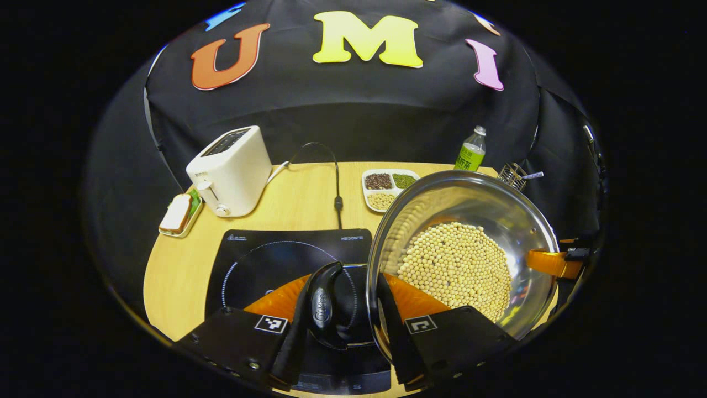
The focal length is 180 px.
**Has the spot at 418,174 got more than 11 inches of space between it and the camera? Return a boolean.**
true

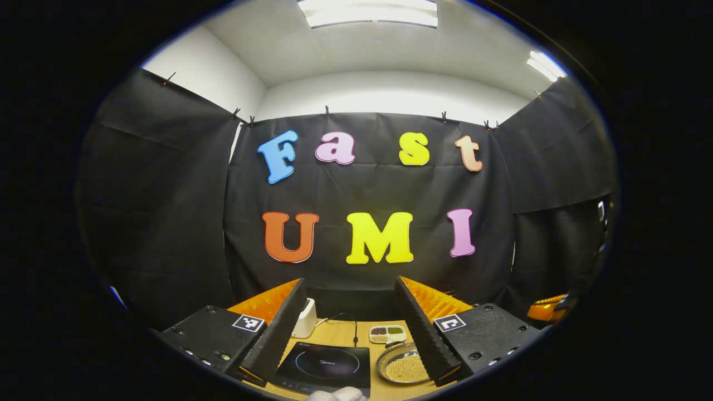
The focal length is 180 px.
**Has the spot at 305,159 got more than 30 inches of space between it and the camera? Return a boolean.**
true

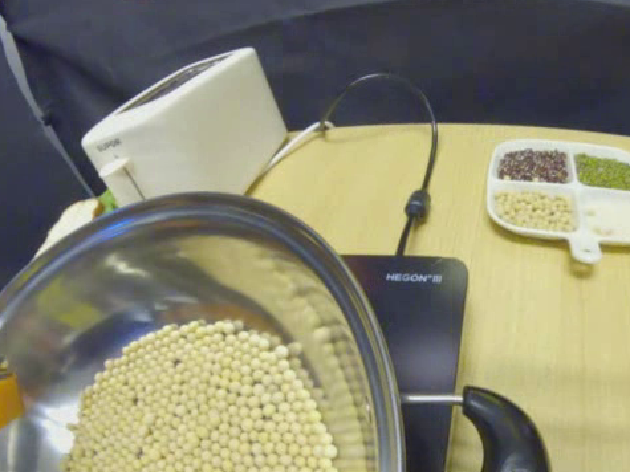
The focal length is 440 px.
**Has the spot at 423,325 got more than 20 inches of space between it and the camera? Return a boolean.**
false

